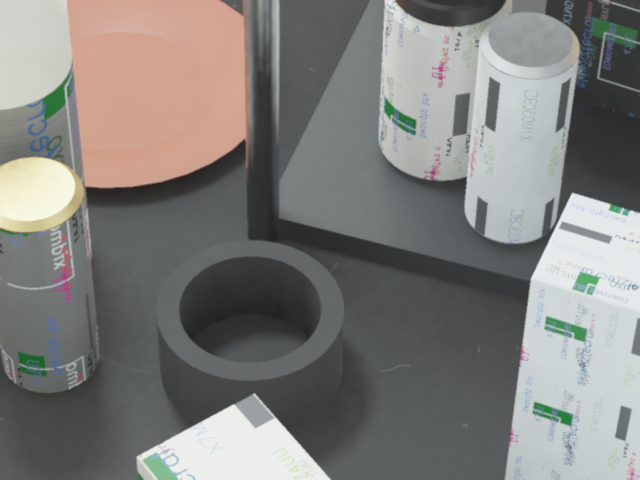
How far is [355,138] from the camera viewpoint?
3.986 feet

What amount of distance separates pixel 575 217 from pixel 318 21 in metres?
0.41

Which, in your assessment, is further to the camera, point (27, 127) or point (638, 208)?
point (638, 208)

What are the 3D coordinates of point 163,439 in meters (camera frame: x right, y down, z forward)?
(-0.083, 0.106, 1.077)

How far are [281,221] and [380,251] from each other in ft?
0.20

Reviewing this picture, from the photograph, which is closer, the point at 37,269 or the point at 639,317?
the point at 639,317

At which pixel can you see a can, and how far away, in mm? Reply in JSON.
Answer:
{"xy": [45, 278], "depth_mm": 1027}

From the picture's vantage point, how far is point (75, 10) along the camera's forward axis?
4.274ft

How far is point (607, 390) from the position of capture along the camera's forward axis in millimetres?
955

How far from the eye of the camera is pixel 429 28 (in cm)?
110.6

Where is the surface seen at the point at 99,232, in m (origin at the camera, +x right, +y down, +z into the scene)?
(-0.129, -0.004, 1.181)

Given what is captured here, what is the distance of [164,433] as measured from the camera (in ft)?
3.54

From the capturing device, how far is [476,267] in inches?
45.01

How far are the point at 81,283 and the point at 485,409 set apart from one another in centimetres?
22.9

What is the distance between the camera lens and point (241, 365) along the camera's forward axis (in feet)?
3.45

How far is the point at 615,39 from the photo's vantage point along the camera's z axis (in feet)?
3.92

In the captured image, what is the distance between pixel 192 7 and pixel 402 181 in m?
0.21

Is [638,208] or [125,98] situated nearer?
[638,208]
